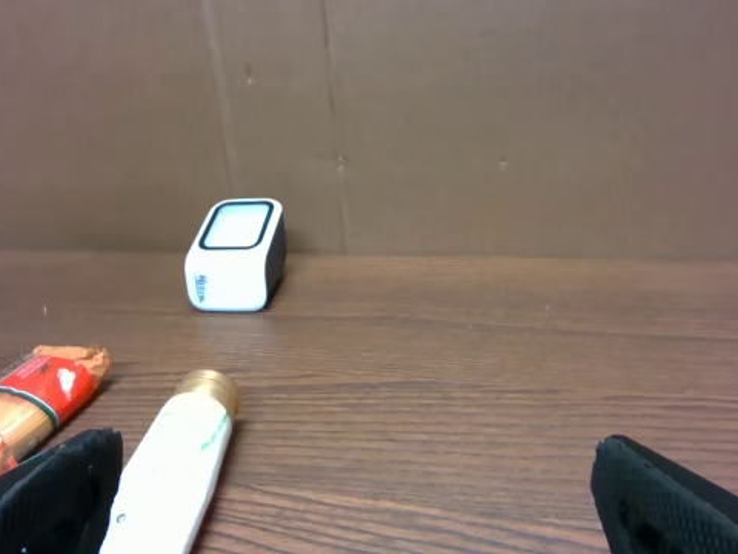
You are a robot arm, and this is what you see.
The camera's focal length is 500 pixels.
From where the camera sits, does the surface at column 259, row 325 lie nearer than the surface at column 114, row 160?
yes
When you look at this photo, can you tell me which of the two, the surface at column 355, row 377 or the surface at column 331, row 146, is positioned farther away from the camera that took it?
the surface at column 331, row 146
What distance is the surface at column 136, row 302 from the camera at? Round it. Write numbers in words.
twenty-three inches
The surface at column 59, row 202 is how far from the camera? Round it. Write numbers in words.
twenty-nine inches
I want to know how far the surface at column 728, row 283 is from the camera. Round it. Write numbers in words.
twenty-one inches
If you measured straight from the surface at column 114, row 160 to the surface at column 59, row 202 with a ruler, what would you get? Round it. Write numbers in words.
five inches
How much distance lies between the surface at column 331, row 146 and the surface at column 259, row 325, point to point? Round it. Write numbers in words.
ten inches
